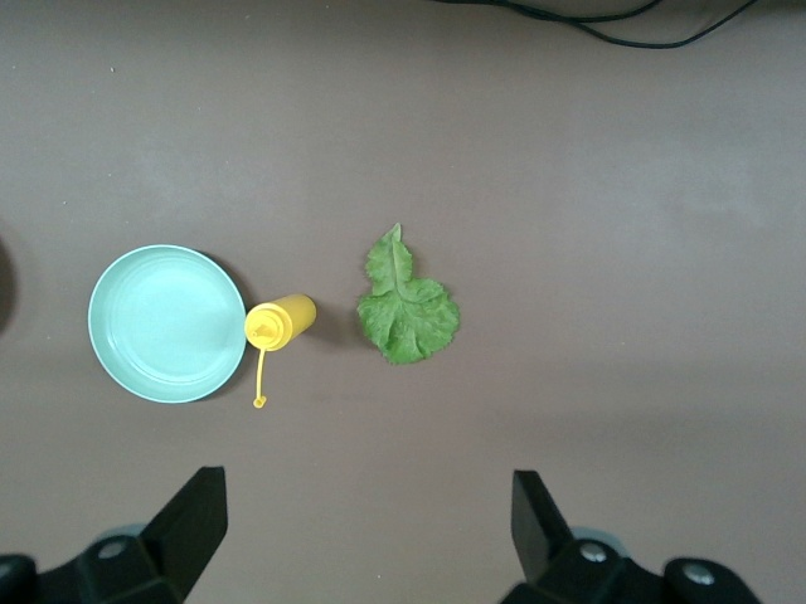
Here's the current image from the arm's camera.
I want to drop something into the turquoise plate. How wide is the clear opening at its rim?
19 cm
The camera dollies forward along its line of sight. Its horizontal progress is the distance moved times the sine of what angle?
7 deg
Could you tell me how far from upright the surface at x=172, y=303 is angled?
90 deg
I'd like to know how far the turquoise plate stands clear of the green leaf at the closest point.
14 cm
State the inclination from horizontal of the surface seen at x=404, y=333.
4 deg
